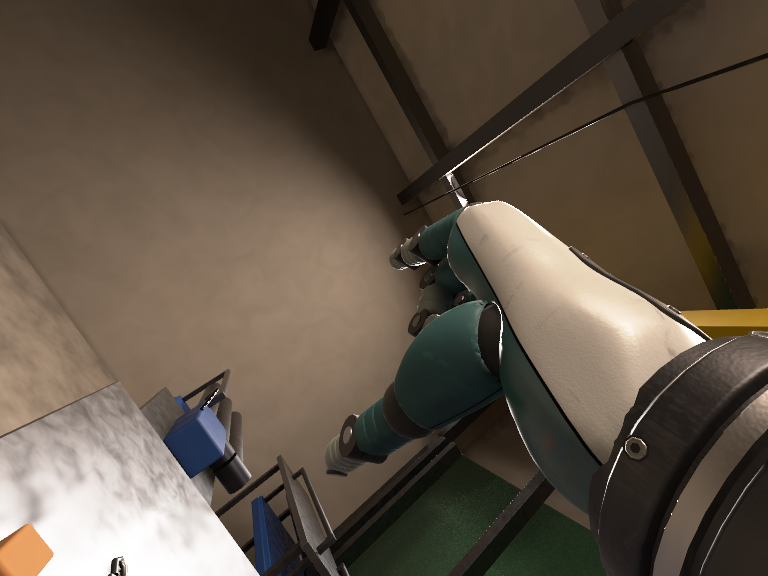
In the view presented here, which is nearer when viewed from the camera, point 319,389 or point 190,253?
point 190,253

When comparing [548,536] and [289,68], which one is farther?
[289,68]

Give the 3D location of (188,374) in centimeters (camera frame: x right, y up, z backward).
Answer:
(-210.1, -92.9, -378.7)

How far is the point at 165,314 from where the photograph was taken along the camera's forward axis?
3758 millimetres

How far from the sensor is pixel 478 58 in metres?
3.224

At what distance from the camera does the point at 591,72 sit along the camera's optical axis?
2.577m

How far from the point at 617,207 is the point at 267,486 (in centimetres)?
449.0

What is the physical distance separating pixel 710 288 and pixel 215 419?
338.3 cm

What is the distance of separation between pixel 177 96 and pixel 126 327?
2626 millimetres

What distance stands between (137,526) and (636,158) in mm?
3412

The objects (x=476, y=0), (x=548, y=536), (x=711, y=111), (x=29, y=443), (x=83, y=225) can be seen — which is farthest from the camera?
(x=83, y=225)

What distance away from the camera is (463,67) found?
3396 millimetres

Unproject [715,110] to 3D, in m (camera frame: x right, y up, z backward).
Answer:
(2.035, 1.089, -2.163)

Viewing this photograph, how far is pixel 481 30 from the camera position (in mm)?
3065

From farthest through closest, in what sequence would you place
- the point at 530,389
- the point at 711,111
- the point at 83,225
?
the point at 83,225 > the point at 711,111 > the point at 530,389

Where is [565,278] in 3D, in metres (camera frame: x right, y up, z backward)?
(0.045, 0.002, -0.087)

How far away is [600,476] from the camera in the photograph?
0.064 metres

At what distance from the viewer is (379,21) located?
3935mm

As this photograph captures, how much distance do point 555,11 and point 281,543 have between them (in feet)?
15.283

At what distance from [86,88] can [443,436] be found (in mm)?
5537

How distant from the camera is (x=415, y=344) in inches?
4.39

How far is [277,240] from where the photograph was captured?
14.015 ft

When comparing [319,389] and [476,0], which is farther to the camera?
[319,389]
